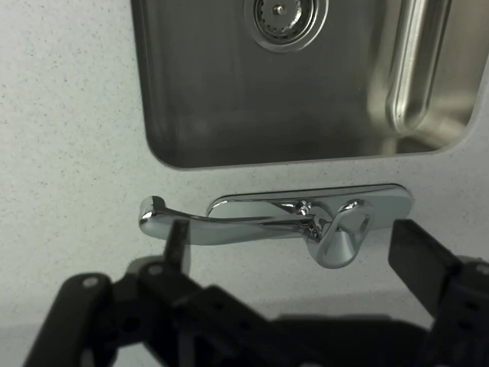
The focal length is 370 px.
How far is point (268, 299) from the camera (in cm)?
53.3
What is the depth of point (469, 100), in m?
0.437
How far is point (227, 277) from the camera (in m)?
0.509
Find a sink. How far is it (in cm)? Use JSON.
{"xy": [305, 112], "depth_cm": 55.1}
